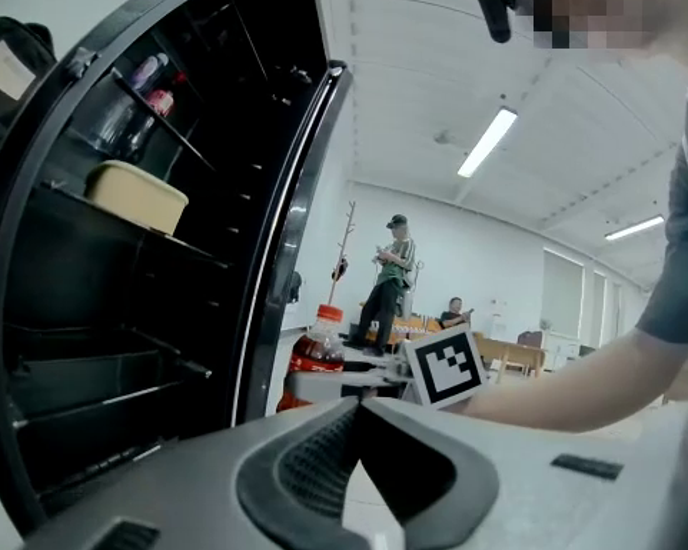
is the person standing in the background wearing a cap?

yes, they have a dark cap on.

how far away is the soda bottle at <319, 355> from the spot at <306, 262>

Roughly 2.45 m.

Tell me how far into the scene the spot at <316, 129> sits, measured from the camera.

About 0.43 m.

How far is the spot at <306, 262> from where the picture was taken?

Approximately 2.61 m.

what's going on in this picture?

a gripper is near an open black fridge-like cabinet with a few items on its shelves, while someone's arm reaches in from the right and other people hang out in the background of a white room.

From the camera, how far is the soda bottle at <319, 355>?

Roughly 0.21 m from the viewpoint.

